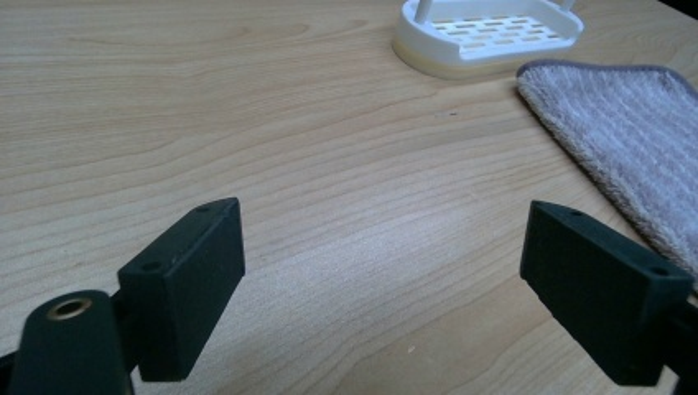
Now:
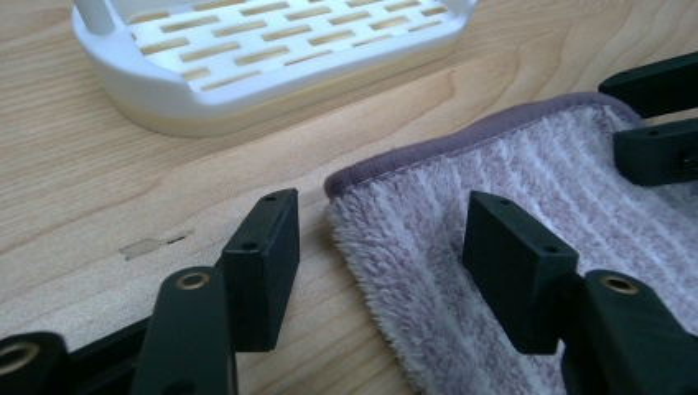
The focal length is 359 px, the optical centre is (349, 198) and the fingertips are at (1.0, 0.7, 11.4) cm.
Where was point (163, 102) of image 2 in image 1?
[444, 55]
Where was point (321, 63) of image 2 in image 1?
[510, 49]
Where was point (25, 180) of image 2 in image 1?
[381, 83]
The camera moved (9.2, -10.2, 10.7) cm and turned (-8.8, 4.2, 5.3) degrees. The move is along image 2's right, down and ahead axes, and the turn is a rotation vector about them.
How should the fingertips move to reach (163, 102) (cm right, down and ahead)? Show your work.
In image 1: (444, 55)
Lens distortion: small
Corrected for the turn = (444, 55) rotated by (8.8, -4.2, -5.3) degrees = (406, -18)
Shift in x = 406 − 163 = 243 px
Pixels from centre = 406 − 349 = 57 px
Depth = (focal length × move right − pixels from centre × move ahead) ÷ shift = (359 × 9.2 − 57 × 10.7) ÷ 243 = (3302.8 − 609.9) ÷ 243 = 2692.9 ÷ 243 = 11.1 cm
Right of the camera = (x − centre x) × depth ÷ focal length = (163 − 349) × 11.1 ÷ 359 = -5.8 cm
Down from the camera = (y − centre y) × depth ÷ focal length = (102 − 198) × 11.1 ÷ 359 = -3.0 cm
From the fingertips = (right, down, depth) − fingertips = (-5.8, -3.0, 11.1) − (1.0, 0.7, 11.4) = (-6.8, -3.7, -0.3) cm
Between the fingers? no
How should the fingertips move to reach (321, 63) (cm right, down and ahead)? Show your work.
In image 1: (510, 49)
Lens distortion: small
Corrected for the turn = (510, 49) rotated by (8.8, -4.2, -5.3) degrees = (474, -29)
Shift in x = 474 − 321 = 153 px
Pixels from centre = 474 − 349 = 125 px
Depth = (focal length × move right − pixels from centre × move ahead) ÷ shift = (359 × 9.2 − 125 × 10.7) ÷ 153 = (3302.8 − 1337.5) ÷ 153 = 1965.3 ÷ 153 = 12.8 cm
Right of the camera = (x − centre x) × depth ÷ focal length = (321 − 349) × 12.8 ÷ 359 = -1.0 cm
Down from the camera = (y − centre y) × depth ÷ focal length = (63 − 198) × 12.8 ÷ 359 = -4.8 cm
From the fingertips = (right, down, depth) − fingertips = (-1.0, -4.8, 12.8) − (1.0, 0.7, 11.4) = (-2.0, -5.5, 1.4) cm
Between the fingers? no
